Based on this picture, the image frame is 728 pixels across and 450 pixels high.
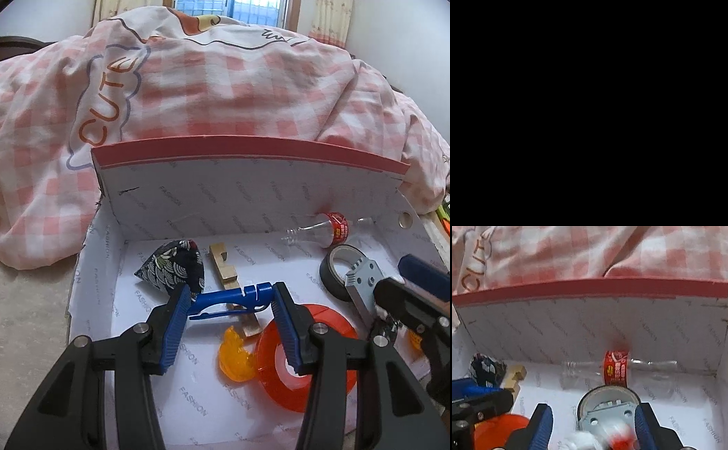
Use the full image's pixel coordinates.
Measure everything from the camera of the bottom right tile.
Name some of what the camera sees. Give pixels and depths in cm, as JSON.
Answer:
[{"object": "grey metal bracket", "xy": [613, 421], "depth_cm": 13.9}]

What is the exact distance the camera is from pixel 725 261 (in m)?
0.163

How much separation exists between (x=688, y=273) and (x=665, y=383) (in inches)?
3.73

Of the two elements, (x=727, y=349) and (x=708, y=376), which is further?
(x=708, y=376)

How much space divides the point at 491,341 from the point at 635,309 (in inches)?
6.56

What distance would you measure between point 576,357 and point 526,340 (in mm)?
55

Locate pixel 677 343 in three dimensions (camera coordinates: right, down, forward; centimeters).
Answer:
(7.0, 0.4, 17.8)

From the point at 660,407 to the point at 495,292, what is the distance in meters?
0.177

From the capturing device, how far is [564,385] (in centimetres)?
21.1

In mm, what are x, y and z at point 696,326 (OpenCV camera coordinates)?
(80, -10, 162)

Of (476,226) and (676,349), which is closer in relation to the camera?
(676,349)

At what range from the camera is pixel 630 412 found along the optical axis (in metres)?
0.149

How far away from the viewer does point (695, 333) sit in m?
0.167

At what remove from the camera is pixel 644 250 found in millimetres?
180

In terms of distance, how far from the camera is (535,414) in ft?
0.346

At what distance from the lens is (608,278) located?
0.536 feet

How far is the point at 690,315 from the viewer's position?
159mm

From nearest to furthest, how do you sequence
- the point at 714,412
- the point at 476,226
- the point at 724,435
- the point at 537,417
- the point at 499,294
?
the point at 537,417, the point at 724,435, the point at 714,412, the point at 499,294, the point at 476,226
